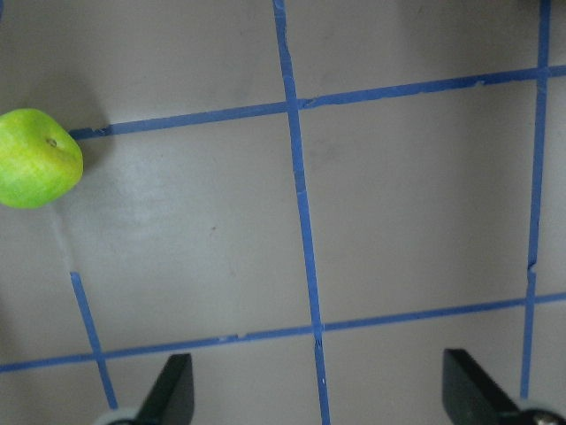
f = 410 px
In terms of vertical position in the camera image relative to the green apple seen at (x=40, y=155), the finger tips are further down.
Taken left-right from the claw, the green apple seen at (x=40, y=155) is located 212 millimeters left.
